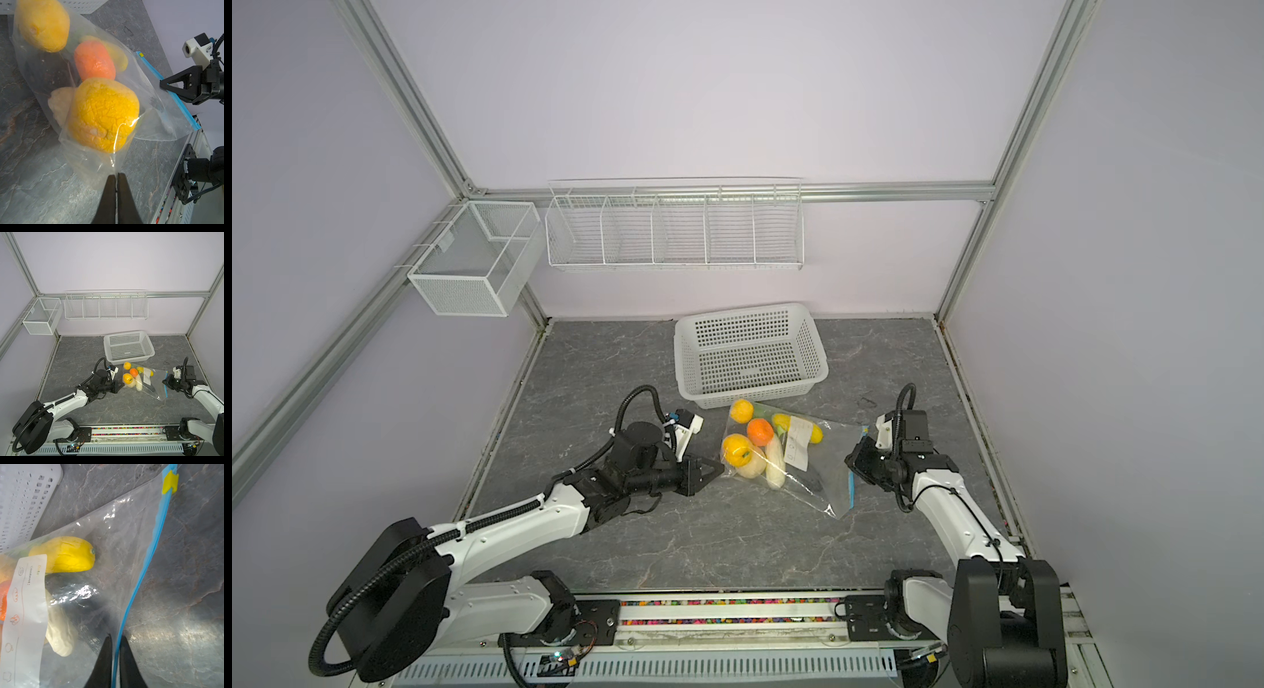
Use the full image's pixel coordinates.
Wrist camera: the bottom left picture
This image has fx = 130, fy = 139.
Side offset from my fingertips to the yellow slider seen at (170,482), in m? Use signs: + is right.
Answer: 0.048
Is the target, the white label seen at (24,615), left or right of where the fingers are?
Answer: left
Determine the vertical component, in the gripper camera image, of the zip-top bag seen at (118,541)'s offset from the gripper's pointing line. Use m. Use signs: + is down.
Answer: -0.049
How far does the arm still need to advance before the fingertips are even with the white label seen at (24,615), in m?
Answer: 0.045
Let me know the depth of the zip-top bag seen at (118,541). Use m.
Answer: 0.152
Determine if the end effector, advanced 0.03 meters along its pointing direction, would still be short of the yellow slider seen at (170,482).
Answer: Yes.
